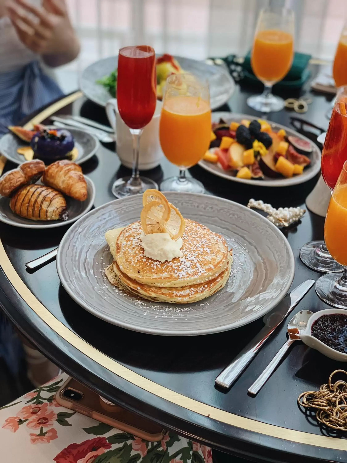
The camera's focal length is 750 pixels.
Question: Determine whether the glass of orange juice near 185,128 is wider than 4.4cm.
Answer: Yes.

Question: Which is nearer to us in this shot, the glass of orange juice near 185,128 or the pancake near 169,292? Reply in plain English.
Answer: The pancake is closer.

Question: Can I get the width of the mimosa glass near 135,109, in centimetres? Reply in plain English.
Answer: 5.0cm or so.

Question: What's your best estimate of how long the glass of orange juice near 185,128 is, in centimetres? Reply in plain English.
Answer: 16.8cm.

